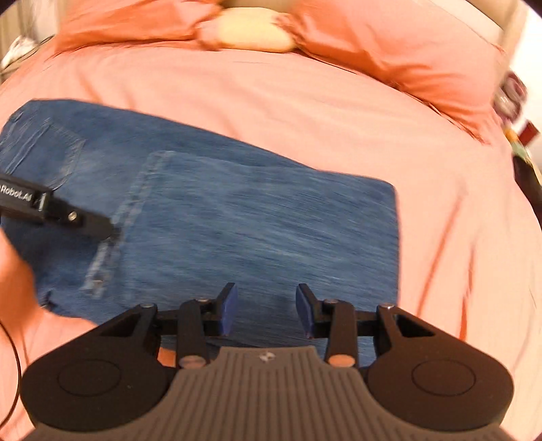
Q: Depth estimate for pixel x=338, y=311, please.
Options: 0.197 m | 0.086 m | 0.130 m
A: 0.086 m
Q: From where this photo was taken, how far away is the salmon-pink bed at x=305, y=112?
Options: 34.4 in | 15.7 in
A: 15.7 in
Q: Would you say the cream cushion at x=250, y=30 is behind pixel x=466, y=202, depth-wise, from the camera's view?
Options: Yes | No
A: Yes
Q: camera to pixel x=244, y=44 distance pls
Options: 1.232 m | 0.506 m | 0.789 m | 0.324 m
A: 0.506 m
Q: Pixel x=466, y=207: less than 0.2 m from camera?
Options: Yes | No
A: No
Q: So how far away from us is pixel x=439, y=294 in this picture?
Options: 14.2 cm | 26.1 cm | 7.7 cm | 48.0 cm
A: 26.1 cm
